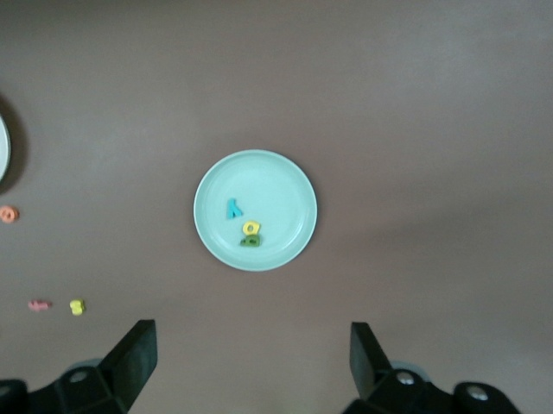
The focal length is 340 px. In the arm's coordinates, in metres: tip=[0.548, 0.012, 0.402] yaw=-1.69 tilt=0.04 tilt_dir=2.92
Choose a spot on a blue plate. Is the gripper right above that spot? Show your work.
Blue plate: at (273, 193)
Going straight down, the gripper lands at: (270, 207)
Gap right in the image ≈ 0.005 m
Gap up in the image ≈ 0.024 m
Image right, in the arm's axes = (cos(yaw), sin(yaw)) = (cos(-1.69), sin(-1.69)) = (-0.119, -0.993)
Image up, in the arm's axes = (-sin(yaw), cos(yaw)) = (0.993, -0.119)
Move = gap right * image right + gap up * image up = 0.005 * (-0.119, -0.993) + 0.024 * (0.993, -0.119) = (0.023, -0.008) m
New position = tip + move = (0.548, 0.012) + (0.023, -0.008) = (0.571, 0.004) m
Length of the move = sqrt(0.023^2 + (-0.008)^2) = 0.024 m
Lined up (within 0.02 m)? 0.024 >= 0.02, so no
